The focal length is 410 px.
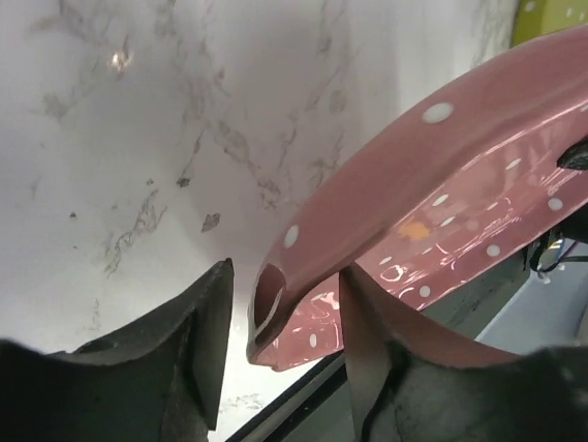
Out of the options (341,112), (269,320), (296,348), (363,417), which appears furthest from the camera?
(341,112)

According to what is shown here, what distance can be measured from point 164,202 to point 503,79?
0.131 meters

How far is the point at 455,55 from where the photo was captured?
0.889 ft

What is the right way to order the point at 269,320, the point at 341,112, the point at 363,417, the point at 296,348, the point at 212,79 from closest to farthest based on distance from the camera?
the point at 363,417
the point at 269,320
the point at 212,79
the point at 296,348
the point at 341,112

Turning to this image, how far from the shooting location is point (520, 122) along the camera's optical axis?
0.103m

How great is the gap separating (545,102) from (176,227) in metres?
0.141

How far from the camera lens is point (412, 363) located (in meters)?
0.061

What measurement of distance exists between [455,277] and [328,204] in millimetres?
132

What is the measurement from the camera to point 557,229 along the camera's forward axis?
19.19 inches

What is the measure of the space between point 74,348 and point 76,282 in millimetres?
30

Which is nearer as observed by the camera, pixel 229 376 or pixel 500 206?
pixel 500 206

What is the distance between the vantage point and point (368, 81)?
0.225 m

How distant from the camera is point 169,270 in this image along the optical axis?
0.595 ft

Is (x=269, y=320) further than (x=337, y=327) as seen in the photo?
No

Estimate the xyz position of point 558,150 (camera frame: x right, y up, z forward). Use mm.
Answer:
(116, 31, 177)

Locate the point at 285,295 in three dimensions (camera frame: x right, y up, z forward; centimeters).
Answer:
(-0.3, -2.3, 12.5)

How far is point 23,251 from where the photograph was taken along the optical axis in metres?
0.140

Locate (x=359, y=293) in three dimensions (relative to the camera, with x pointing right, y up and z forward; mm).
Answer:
(17, -19, 109)

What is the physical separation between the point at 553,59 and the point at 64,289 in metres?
0.180

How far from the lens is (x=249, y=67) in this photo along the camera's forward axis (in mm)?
175

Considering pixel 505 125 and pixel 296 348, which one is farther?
pixel 296 348

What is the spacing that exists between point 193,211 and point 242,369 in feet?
0.343

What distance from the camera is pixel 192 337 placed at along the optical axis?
8.7cm
